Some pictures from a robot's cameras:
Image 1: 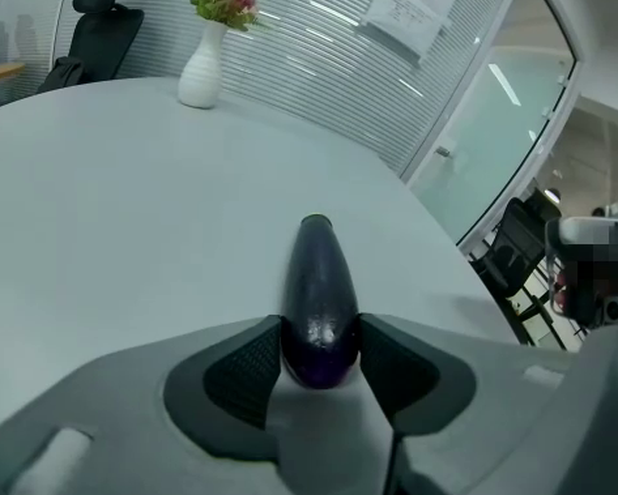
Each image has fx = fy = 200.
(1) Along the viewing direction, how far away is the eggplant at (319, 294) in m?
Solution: 0.105
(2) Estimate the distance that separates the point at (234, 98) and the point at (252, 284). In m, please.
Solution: 0.784
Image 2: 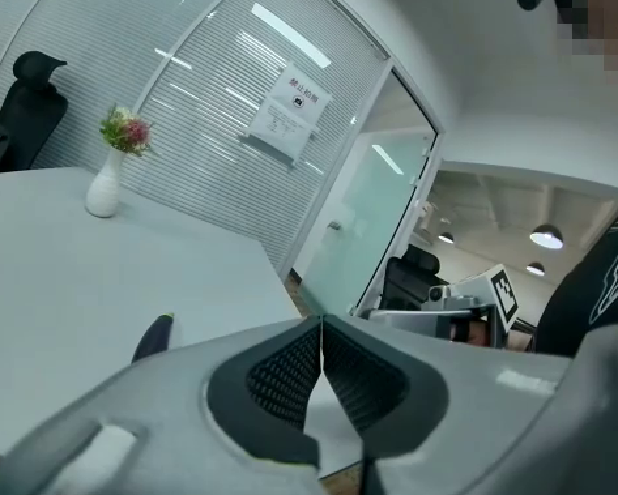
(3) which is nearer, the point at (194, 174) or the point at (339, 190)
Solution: point at (194, 174)
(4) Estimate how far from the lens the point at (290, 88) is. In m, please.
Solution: 0.903
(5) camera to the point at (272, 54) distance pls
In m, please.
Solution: 0.791
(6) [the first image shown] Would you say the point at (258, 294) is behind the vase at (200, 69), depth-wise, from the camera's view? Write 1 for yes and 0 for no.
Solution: 0
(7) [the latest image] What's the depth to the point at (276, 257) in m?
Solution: 1.270
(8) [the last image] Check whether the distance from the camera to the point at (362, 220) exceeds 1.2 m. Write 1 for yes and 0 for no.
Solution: 1
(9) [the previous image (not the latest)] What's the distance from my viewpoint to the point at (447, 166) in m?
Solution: 1.586
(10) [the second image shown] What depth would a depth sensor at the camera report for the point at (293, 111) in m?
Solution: 0.967
